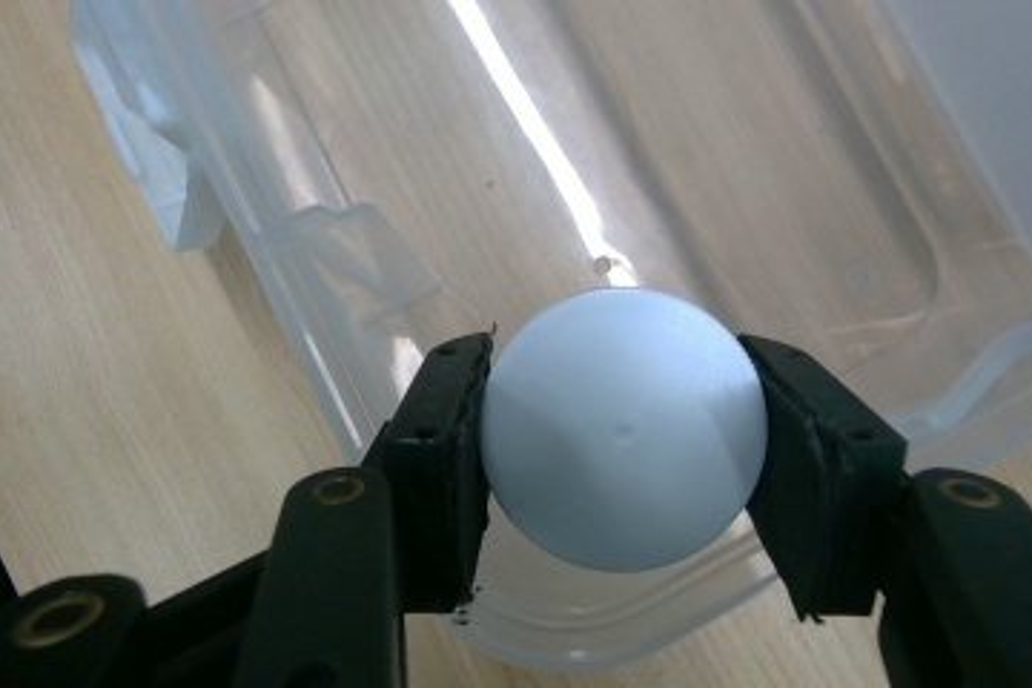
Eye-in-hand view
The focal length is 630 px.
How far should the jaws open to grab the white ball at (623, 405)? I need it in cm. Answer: 3.9 cm
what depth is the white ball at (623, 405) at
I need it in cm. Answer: 8.4 cm
